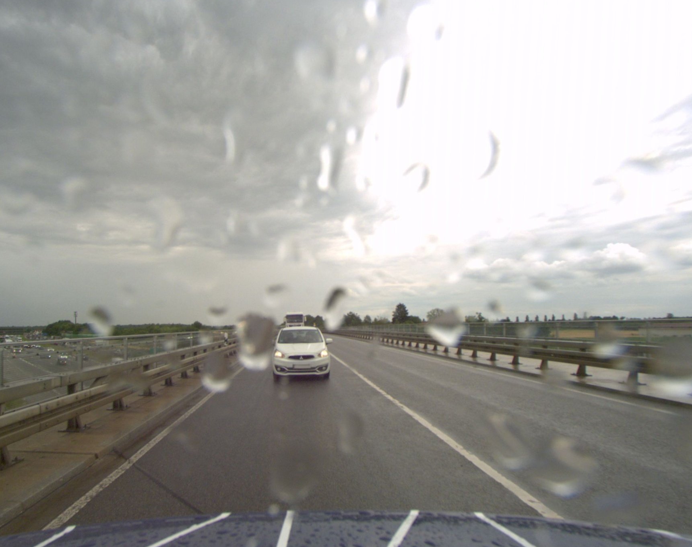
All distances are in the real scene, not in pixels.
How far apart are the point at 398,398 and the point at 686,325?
821cm

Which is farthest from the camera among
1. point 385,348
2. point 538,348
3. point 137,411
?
point 385,348

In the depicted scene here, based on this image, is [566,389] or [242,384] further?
[242,384]

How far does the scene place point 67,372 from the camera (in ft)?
19.2

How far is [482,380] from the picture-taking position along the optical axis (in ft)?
33.5

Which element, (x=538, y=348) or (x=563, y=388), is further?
(x=538, y=348)

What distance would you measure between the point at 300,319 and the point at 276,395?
40243 mm

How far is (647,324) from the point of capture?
38.8ft

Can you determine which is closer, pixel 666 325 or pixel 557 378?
pixel 557 378

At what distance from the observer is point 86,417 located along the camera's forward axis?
4.32m

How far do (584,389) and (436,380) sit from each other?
323cm

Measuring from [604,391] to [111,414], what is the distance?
32.0 ft

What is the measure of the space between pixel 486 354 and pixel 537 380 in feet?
11.4

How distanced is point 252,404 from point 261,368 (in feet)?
21.1

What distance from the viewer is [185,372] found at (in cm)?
877

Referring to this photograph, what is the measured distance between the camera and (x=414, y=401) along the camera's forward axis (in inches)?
300

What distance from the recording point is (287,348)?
1021 centimetres

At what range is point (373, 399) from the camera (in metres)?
7.76

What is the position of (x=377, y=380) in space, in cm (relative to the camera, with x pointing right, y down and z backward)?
(85, 302, -1032)

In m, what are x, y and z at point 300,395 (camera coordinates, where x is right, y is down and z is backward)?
(-1.07, 2.81, -8.17)

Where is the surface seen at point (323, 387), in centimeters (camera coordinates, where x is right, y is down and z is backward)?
(-61, 299, -942)

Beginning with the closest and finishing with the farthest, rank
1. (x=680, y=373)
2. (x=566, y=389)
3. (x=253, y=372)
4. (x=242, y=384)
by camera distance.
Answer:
(x=680, y=373), (x=566, y=389), (x=242, y=384), (x=253, y=372)

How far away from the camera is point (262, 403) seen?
287 inches
